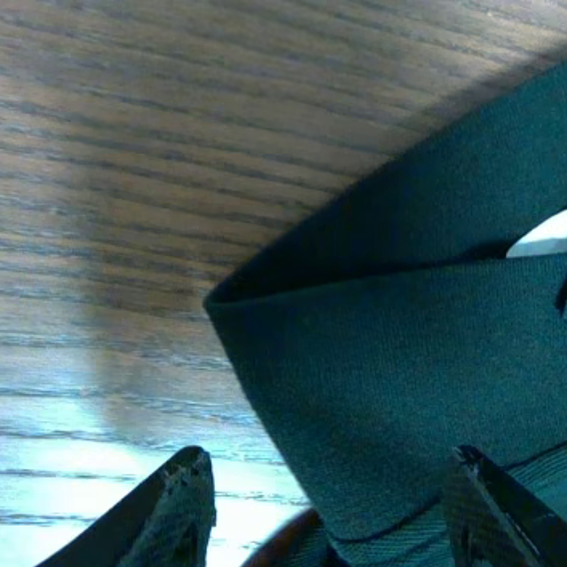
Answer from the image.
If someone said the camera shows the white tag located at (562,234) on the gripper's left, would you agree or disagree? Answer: disagree
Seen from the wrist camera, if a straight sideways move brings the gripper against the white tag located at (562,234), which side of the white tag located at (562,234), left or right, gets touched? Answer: left
